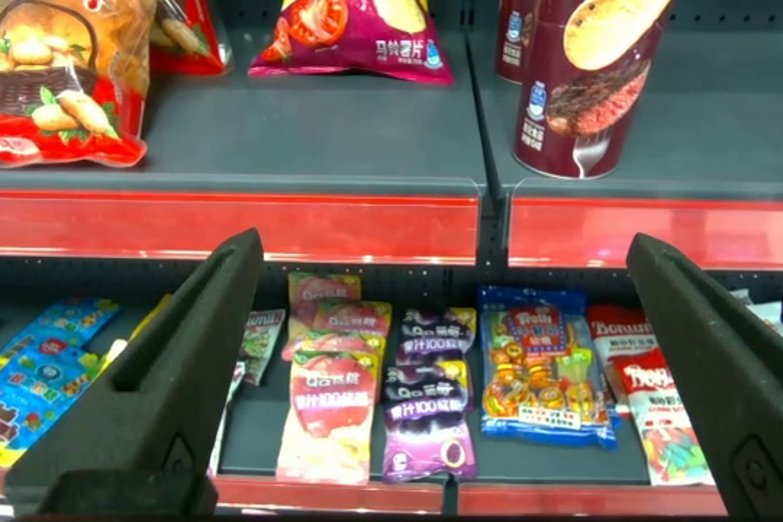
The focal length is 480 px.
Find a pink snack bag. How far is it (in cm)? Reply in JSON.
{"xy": [337, 35], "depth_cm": 36.7}
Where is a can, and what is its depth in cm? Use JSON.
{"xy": [598, 35], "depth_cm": 23.1}
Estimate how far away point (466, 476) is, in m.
0.547
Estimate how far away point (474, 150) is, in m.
0.311
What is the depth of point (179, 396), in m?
0.078
